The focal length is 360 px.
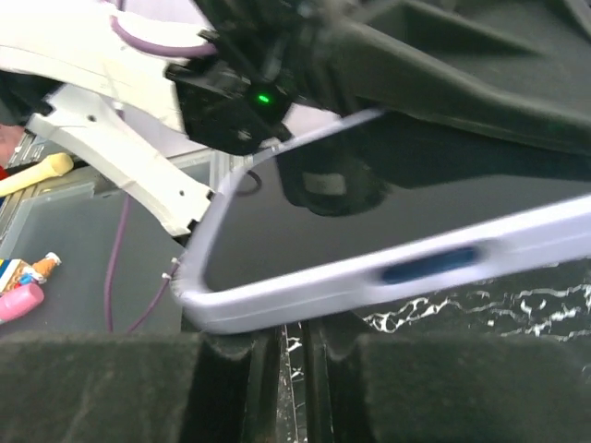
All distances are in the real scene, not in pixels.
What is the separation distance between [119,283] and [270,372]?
1.942 ft

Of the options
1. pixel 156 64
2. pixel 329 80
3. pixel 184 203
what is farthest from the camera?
pixel 184 203

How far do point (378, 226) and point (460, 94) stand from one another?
3.6 centimetres

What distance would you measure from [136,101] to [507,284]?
0.471 m

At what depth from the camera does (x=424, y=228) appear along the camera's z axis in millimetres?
66

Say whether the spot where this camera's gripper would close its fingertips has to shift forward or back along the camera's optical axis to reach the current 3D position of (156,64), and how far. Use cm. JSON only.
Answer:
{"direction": "forward", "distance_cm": 8.9}

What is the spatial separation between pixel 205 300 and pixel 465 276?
0.049m

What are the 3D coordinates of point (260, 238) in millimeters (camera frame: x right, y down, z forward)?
(-8, 3, 85)

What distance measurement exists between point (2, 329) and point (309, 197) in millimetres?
736

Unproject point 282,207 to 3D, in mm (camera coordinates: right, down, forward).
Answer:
(-4, -5, 93)

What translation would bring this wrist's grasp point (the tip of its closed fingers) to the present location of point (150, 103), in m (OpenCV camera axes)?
(-0.103, -0.107, 0.108)

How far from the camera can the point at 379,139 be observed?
0.337ft

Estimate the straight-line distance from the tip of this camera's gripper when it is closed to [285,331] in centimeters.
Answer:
36.8

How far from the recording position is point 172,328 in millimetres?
534

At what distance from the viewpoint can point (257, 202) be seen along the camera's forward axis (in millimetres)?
100

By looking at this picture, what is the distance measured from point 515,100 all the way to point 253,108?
17.3 cm

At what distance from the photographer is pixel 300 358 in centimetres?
46.7

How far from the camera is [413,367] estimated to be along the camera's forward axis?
33 millimetres

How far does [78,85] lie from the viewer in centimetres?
27.7

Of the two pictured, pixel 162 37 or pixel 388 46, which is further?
pixel 162 37

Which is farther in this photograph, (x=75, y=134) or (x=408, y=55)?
(x=75, y=134)

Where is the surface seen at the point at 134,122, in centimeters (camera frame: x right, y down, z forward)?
(-30.9, -19.7, 68.9)

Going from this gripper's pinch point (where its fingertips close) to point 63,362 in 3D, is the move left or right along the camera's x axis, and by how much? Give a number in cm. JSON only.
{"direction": "left", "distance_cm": 2.0}

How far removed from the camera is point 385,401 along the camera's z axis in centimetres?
3.4

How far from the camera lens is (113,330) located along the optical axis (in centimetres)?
55.3

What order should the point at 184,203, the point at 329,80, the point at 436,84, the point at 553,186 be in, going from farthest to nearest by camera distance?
1. the point at 184,203
2. the point at 329,80
3. the point at 436,84
4. the point at 553,186

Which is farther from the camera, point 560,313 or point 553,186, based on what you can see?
point 560,313
